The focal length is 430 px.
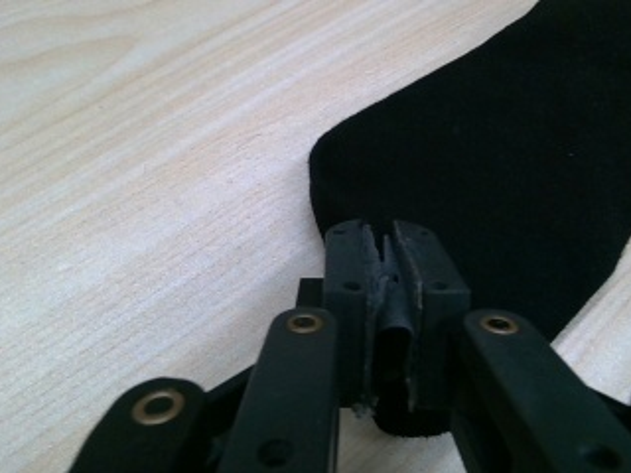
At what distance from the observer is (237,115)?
141 millimetres

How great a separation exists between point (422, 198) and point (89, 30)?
0.131m

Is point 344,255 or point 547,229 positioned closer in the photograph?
point 344,255

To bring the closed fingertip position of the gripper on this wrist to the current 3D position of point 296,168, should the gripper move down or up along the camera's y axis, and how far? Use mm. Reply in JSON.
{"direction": "up", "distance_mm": 28}

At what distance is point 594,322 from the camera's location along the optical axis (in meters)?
0.113

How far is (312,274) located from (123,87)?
0.090 meters

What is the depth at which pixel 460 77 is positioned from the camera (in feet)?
0.483

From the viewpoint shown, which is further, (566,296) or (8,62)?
(8,62)

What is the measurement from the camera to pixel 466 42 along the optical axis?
0.158 metres

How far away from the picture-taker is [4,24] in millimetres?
154

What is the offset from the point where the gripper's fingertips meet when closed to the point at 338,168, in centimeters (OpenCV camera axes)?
(-1.0, -2.6, 0.5)

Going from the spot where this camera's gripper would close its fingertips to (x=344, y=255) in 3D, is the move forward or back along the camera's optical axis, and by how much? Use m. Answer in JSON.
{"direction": "back", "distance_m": 0.027}

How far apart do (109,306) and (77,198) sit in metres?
0.035

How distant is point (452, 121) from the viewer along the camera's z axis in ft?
0.454

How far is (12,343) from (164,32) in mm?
111

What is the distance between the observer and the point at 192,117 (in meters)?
0.140

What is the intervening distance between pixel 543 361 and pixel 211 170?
0.104m

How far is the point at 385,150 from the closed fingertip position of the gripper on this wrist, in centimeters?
3.3

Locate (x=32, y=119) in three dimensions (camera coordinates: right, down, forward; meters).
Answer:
(-0.088, -0.037, 0.138)

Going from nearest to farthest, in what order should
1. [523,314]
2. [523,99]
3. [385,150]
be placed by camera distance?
[523,314] → [385,150] → [523,99]

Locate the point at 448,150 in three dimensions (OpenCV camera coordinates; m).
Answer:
(0.042, -0.027, 0.133)

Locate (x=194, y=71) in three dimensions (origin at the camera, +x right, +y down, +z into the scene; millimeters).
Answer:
(-41, -56, 148)

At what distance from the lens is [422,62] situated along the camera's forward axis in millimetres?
153

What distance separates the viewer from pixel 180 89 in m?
0.145

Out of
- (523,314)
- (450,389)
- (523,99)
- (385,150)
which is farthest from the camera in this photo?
(523,99)

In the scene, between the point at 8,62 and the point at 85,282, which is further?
the point at 8,62

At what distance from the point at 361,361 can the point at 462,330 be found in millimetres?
19
